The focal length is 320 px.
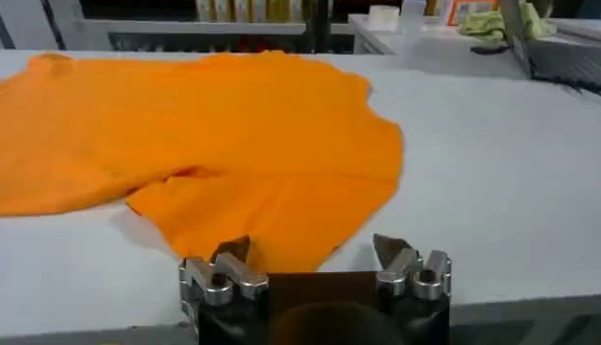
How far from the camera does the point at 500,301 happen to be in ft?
0.642

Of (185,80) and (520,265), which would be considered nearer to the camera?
(520,265)

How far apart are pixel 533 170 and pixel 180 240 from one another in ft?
1.137

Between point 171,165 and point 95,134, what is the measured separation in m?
0.121

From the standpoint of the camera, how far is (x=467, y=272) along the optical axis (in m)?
0.213

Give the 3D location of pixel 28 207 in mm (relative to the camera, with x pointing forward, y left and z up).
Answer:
(254, 217, -28)

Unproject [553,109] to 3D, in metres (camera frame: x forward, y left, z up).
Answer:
(0.469, -0.381, 0.094)

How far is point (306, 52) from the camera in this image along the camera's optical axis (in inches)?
53.69

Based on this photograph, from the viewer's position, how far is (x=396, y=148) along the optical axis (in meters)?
0.346

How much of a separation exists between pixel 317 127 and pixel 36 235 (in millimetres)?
280

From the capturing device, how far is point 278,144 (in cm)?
34.8

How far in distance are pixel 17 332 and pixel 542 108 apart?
0.628 metres

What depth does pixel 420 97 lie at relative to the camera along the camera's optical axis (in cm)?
48.8

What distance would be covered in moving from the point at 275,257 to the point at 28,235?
0.183 m

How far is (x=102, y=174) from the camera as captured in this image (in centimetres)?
29.1

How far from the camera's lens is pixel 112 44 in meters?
1.527

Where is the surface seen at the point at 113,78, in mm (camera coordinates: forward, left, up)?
(508, 296, 150)

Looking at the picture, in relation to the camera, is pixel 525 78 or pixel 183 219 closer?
pixel 183 219

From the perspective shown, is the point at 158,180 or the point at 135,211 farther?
the point at 158,180

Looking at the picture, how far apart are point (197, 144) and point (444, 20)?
3.475 ft

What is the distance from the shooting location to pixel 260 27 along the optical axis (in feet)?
4.206

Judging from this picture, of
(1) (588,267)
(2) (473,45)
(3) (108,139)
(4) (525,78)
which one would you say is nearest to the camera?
(1) (588,267)

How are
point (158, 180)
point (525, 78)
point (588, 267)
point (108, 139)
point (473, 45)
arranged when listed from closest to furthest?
point (588, 267)
point (158, 180)
point (108, 139)
point (525, 78)
point (473, 45)
